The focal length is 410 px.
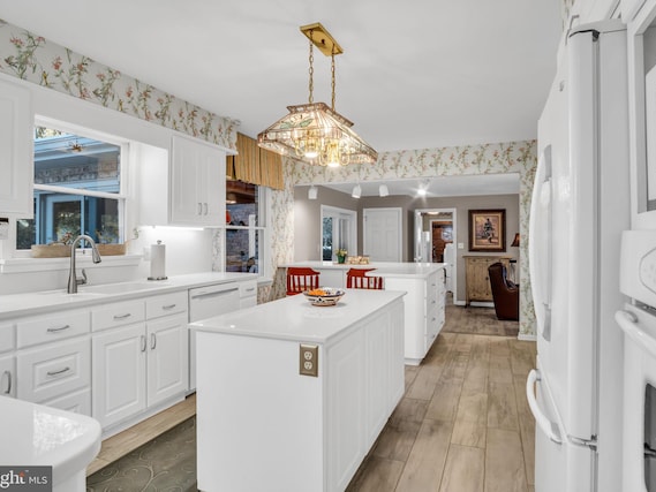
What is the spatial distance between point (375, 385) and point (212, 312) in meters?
1.71

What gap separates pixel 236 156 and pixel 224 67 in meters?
1.69

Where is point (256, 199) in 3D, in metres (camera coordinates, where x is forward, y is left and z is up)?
(5.42, 0.93, 0.60)

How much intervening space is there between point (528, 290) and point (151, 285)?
4193 millimetres

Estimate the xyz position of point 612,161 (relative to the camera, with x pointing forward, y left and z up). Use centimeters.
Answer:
(87, -61, 18)

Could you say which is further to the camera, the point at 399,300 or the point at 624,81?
the point at 399,300

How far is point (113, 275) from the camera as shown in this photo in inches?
132

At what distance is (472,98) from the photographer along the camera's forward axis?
3643 millimetres

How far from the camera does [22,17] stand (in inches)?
97.1

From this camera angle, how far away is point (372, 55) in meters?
2.84

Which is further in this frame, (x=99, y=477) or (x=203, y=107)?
(x=203, y=107)

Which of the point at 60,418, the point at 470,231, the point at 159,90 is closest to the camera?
the point at 60,418

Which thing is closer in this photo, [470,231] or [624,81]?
[624,81]

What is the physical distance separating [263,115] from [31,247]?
2340mm

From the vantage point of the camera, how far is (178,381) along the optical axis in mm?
3152

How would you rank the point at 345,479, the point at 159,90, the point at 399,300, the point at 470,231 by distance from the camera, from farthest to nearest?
the point at 470,231
the point at 159,90
the point at 399,300
the point at 345,479

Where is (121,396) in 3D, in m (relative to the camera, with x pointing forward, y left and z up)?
(2.68, 1.32, -0.97)

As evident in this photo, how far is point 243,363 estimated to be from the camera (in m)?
1.81

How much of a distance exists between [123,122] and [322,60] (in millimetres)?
1610

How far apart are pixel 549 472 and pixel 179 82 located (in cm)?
349

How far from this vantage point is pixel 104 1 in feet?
7.46

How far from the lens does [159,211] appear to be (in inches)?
138

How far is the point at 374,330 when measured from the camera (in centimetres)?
230
